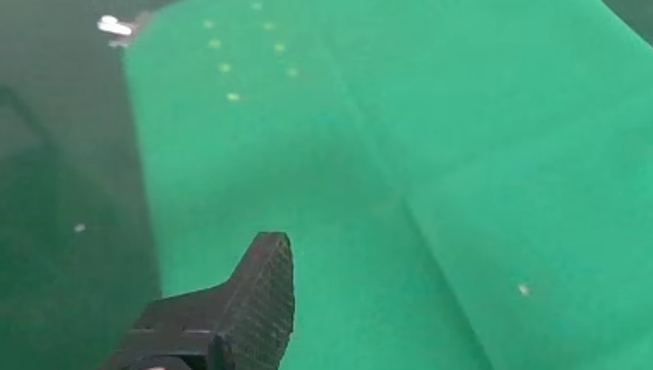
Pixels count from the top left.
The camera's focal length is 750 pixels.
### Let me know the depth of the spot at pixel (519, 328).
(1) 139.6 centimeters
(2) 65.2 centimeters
(2)

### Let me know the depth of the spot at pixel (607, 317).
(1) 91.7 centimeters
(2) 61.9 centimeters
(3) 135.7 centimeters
(2)

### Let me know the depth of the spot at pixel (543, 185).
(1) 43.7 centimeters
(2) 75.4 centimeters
(2)

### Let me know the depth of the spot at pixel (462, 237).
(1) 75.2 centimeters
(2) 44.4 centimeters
(1)

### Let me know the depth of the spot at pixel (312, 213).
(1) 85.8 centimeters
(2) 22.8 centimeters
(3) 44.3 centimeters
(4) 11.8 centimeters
(1)

